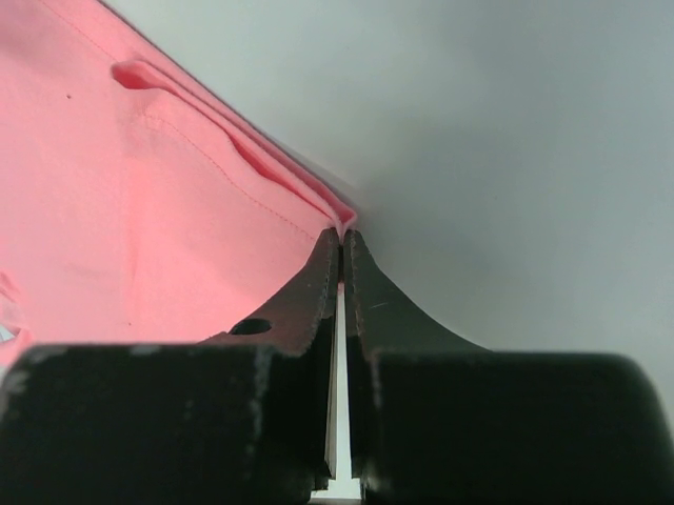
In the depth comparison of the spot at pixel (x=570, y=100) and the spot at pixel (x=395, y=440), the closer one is the spot at pixel (x=395, y=440).
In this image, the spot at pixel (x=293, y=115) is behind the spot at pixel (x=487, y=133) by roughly 3.1 cm.
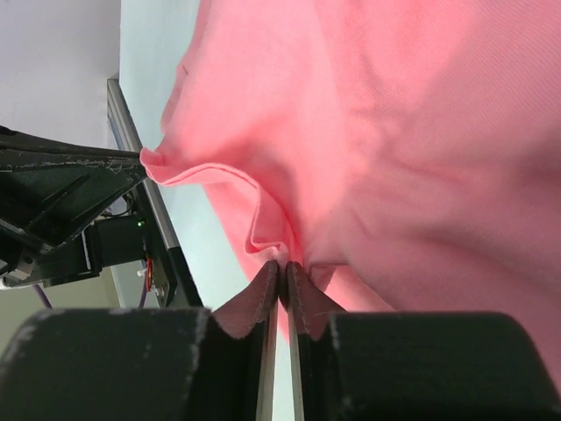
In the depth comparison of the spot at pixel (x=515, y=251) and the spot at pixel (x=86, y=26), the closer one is the spot at pixel (x=515, y=251).
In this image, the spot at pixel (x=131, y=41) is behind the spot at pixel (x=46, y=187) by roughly 22.0 cm.
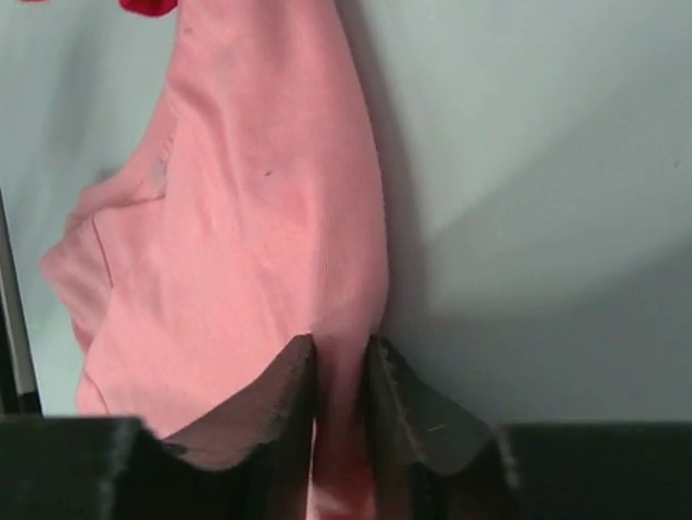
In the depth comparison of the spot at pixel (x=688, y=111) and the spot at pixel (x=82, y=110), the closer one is the spot at pixel (x=688, y=111).
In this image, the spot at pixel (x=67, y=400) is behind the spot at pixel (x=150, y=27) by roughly 10.4 cm.
